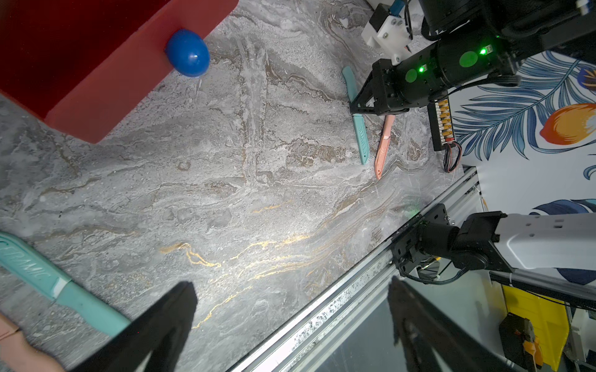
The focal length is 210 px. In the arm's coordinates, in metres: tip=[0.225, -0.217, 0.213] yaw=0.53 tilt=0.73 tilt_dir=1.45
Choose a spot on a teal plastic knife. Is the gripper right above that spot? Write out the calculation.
Teal plastic knife: at (100, 314)
Going straight down, the gripper lands at: (220, 230)
Error right in the picture: about -0.114 m
Error up in the picture: about -0.072 m
Picture right, in the arm's axes = (cos(yaw), sin(yaw)) = (cos(0.53), sin(0.53)) = (0.863, 0.506)
Picture up, in the arm's axes = (-sin(yaw), cos(yaw)) = (-0.506, 0.863)
Move = error right * picture right + error up * picture up = -0.114 * (0.863, 0.506) + (-0.072) * (-0.506, 0.863) = (-0.062, -0.120) m
New position = tip + move = (0.225, -0.217) + (-0.062, -0.120) = (0.163, -0.337) m
Distance to move = sqrt((-0.062)^2 + (-0.120)^2) = 0.135 m
Lined up (within 0.02 m)? 0.135 >= 0.02, so no
